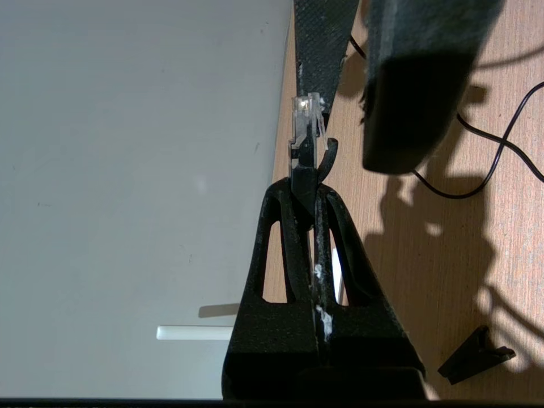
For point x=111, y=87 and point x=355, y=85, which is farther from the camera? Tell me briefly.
As for point x=111, y=87 and point x=355, y=85, the farther away is point x=355, y=85.
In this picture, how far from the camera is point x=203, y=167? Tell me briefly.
From the viewpoint of this photo, point x=203, y=167 is 461 millimeters away.
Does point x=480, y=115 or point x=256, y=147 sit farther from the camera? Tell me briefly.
Comparing how far point x=480, y=115 and point x=256, y=147 are from the camera, the farther is point x=256, y=147.
